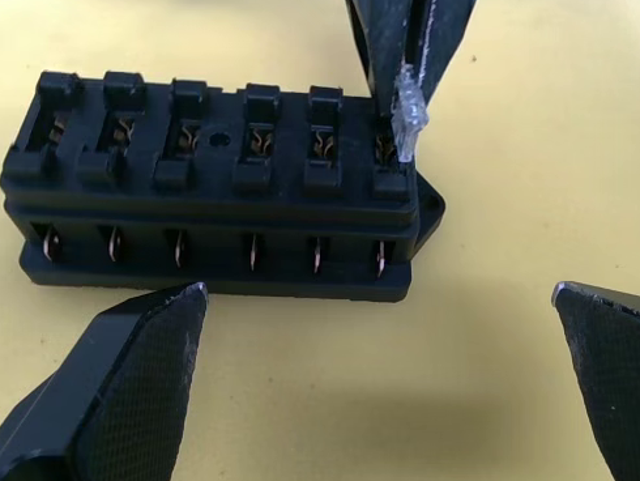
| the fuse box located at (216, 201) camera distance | 10.7 cm |
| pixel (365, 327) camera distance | 12.2 cm |
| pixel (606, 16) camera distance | 18.9 cm |
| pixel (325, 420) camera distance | 11.0 cm |
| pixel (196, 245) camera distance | 11.7 cm |
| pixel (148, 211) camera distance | 11.0 cm |
